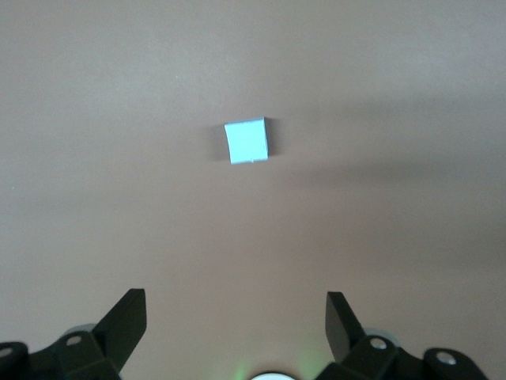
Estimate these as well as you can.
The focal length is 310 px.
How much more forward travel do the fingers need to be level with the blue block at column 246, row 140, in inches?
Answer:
About 13.0 in
